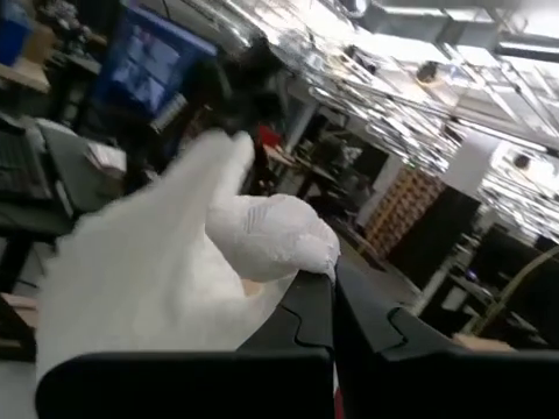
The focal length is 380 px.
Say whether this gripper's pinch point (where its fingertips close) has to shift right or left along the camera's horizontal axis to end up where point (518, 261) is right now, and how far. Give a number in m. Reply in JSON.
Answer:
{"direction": "right", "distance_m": 1.900}

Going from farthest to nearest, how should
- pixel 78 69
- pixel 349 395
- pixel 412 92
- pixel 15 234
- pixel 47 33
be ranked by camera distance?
pixel 412 92, pixel 78 69, pixel 47 33, pixel 15 234, pixel 349 395

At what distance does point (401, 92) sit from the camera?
479.7 centimetres

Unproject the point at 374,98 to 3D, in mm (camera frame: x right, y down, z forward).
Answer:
(1271, -1483, 5021)

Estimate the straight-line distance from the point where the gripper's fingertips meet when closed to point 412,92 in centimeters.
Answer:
513.7

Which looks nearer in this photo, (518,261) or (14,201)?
(14,201)

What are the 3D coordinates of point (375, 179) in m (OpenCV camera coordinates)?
(1.260, -0.386, 4.922)

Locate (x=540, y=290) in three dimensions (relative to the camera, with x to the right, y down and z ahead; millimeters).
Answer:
(2024, 627, 2837)

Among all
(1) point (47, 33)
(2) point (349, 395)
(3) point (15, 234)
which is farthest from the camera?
(1) point (47, 33)

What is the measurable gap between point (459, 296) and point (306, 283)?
324.3cm

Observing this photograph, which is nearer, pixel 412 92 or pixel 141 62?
pixel 141 62

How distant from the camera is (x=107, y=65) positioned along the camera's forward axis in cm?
125.2

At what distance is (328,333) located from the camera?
0.065 m

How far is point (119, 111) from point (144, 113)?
0.150m

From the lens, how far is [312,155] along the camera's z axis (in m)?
4.962

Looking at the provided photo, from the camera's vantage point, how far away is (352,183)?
489.9cm

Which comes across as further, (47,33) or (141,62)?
(47,33)

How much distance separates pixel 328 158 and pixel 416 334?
4.964 metres

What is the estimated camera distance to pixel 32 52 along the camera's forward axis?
177.7 centimetres

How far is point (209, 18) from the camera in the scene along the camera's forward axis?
4.506 metres

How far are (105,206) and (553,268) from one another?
3.222 meters

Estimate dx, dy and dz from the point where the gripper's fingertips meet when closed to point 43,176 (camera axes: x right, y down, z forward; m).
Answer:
(-0.648, -0.108, 0.925)

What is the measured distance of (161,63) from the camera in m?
1.050

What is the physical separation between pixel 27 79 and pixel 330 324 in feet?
6.448

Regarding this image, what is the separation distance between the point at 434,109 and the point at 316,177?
65.70 inches

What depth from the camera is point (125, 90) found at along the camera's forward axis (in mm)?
1166

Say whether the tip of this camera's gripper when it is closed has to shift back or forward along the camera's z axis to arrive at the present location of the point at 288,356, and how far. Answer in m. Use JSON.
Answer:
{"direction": "back", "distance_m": 0.073}
